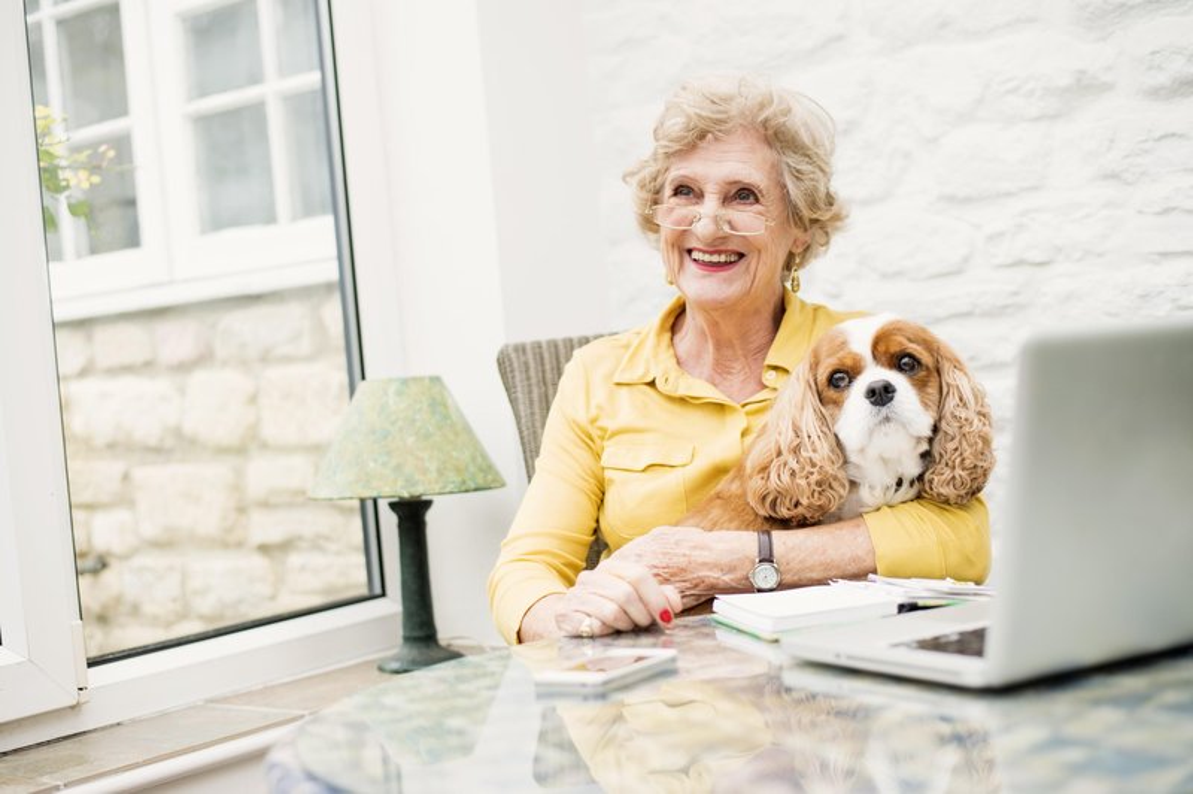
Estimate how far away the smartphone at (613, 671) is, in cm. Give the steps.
Edges: (534, 674), (676, 662)
Actual span across the view ≈ 12.1 cm
Apparent span = √((676 − 534)² + (674 − 662)²) = 143 px
Focal length ≈ 1220 px
Depth = focal length × actual span / apparent span = 1220 × 12.1 / 143 = 103.2 cm
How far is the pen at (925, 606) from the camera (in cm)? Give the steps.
Edges: (896, 611), (954, 603)
Actual span across the view ≈ 5.7 cm
Apparent span = √((954 − 896)² + (611 − 603)²) = 59 px
Depth = focal length × actual span / apparent span = 1220 × 5.7 / 59 = 117.9 cm
